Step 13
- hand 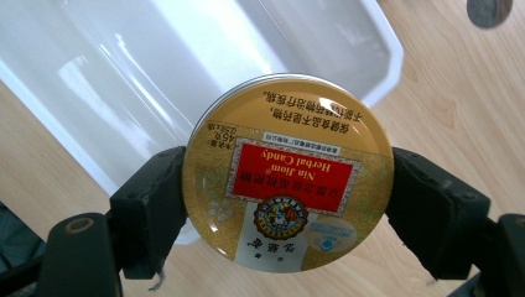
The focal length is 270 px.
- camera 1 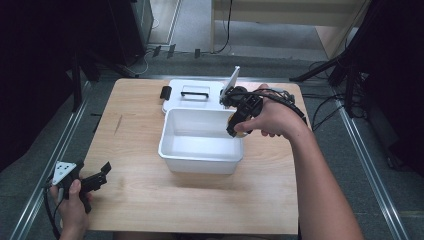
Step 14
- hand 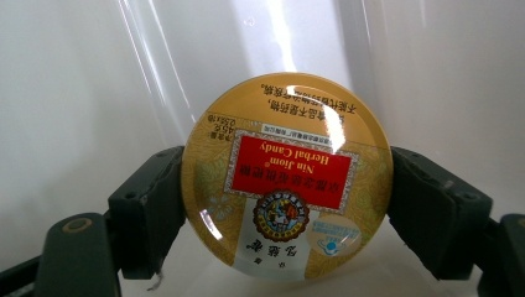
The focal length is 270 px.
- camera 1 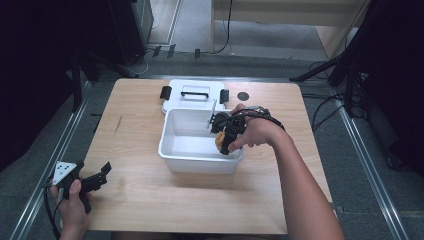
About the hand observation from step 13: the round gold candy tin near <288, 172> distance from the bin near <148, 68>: 23.3 cm.
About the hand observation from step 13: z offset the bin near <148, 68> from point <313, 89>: 19.0 cm.
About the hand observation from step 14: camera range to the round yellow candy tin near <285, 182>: 7.5 cm.
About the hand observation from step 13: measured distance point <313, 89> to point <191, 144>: 3.5 cm.
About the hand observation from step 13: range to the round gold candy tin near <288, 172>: 7.4 cm.
